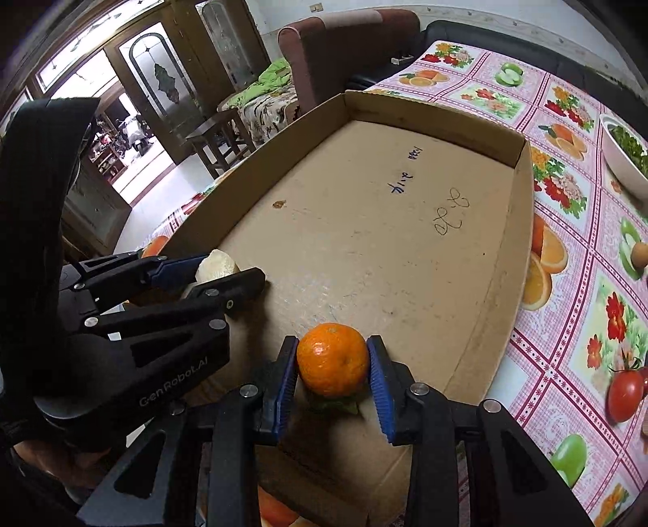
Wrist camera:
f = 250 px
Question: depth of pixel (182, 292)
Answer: around 16.6 cm

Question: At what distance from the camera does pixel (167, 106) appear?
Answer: around 176.2 cm

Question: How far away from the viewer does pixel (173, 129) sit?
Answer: around 200.6 cm

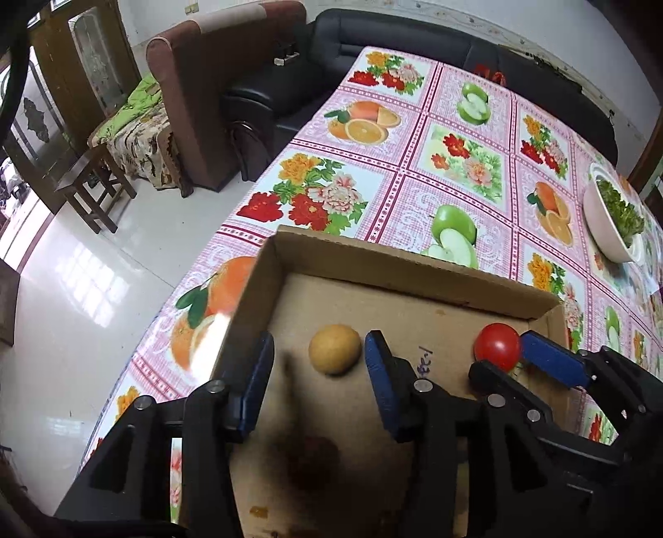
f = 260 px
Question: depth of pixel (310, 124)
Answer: around 24.7 cm

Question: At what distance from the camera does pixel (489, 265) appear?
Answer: around 16.9 cm

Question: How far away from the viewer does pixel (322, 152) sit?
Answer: around 22.6 cm

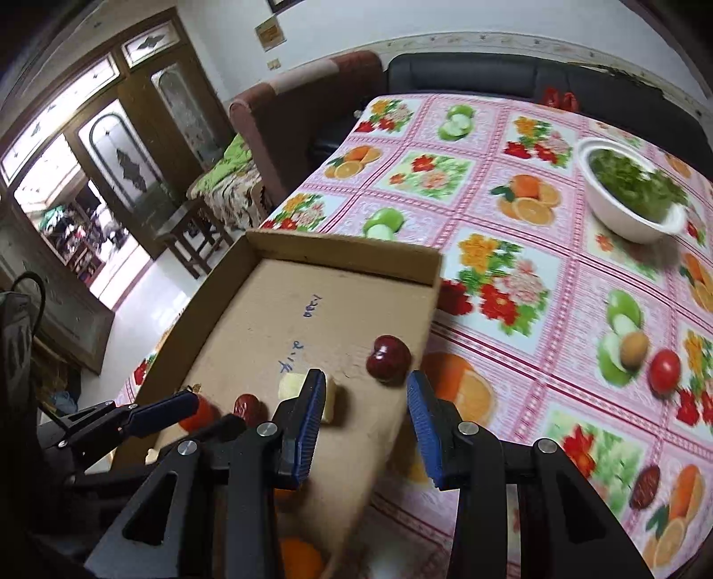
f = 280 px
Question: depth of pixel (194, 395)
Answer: around 15.2 cm

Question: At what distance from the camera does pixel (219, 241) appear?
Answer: around 172.7 cm

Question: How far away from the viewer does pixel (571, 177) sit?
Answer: around 23.2 cm

